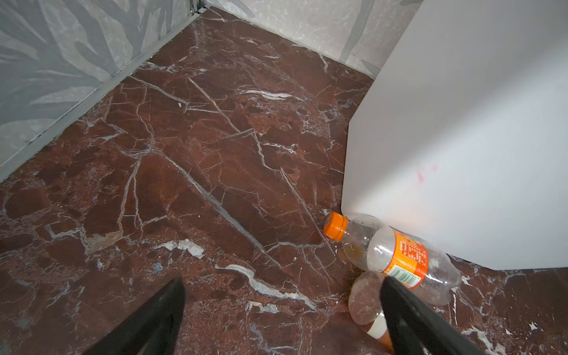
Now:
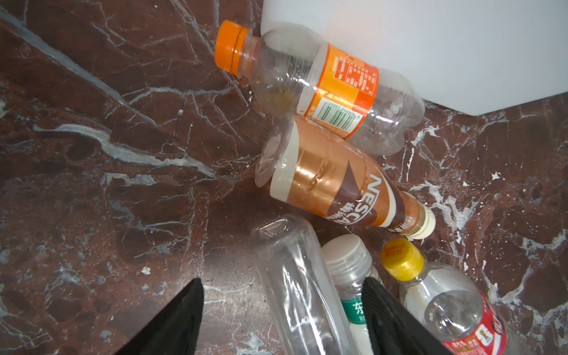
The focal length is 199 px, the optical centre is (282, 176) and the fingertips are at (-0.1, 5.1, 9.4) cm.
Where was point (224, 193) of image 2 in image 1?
[322, 324]
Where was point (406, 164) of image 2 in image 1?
[451, 308]
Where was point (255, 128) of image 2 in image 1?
[340, 272]
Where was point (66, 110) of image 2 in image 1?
[233, 255]
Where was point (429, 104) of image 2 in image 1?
[457, 258]
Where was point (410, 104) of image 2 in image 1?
[450, 271]
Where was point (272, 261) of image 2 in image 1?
out of view
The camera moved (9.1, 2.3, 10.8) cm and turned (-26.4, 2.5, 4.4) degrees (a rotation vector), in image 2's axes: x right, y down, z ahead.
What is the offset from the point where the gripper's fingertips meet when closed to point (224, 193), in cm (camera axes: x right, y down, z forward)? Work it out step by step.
In image 1: (322, 324)
Lens distortion: small
Corrected for the turn = (322, 324) rotated by (26.4, -2.5, -4.4) degrees = (312, 209)
Parallax in x = 312 − 224 = 88 px
Pixels from centre = 312 − 282 = 30 px
Depth = (focal length × move right − pixels from centre × move ahead) ÷ parallax = (199 × 9.1 − 30 × 10.8) ÷ 88 = (1810.9 − 324) ÷ 88 = 1486.9 ÷ 88 = 16.9 cm
Right of the camera ≈ -5.0 cm
Down from the camera ≈ 1.3 cm
Offset = (right, down, depth) − fingertips = (-5.0, 1.3, 16.9) − (-0.1, 5.1, 9.4) = (-4.9, -3.8, 7.5) cm
Between the fingers? no
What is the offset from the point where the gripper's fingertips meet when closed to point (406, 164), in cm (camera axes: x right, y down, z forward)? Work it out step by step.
In image 1: (451, 308)
Lens distortion: small, but non-square pixels can throw off triangulation
Depth ≈ 21.3 cm
Right of the camera = (x − centre x) × depth ÷ focal length = (406 − 282) × 21.3 ÷ 199 = 13.3 cm
Down from the camera = (y − centre y) × depth ÷ focal length = (164 − 176) × 21.3 ÷ 199 = -1.3 cm
Offset = (right, down, depth) − fingertips = (13.3, -1.3, 21.3) − (-0.1, 5.1, 9.4) = (13.4, -6.4, 11.9) cm
Between the fingers? no
